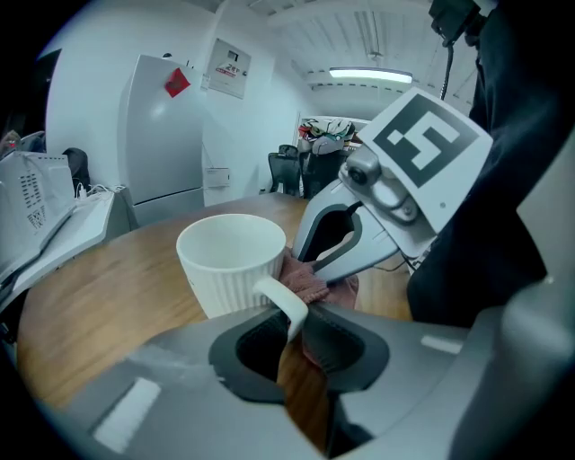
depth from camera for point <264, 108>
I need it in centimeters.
135.1 centimeters
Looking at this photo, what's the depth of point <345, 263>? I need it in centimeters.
11.4 centimeters
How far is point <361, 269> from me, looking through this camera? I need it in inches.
4.2 inches
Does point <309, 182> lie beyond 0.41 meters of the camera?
yes
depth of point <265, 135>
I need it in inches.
61.7 inches
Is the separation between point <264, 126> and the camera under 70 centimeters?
no
